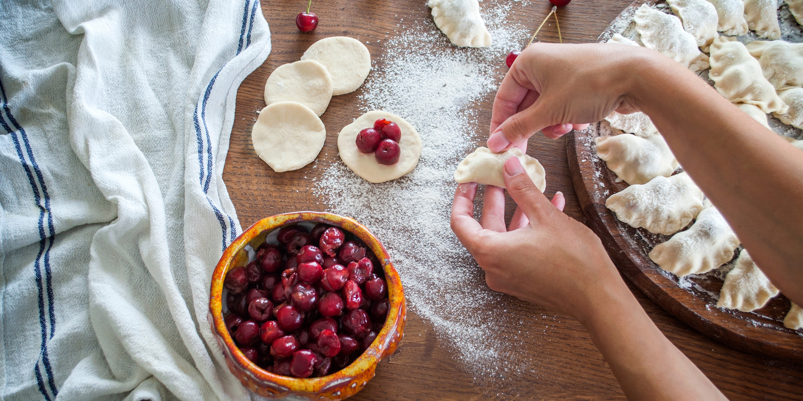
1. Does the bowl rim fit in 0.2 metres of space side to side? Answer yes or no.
yes
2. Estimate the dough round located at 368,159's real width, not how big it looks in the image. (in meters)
0.068 metres
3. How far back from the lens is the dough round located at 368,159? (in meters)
0.489 metres
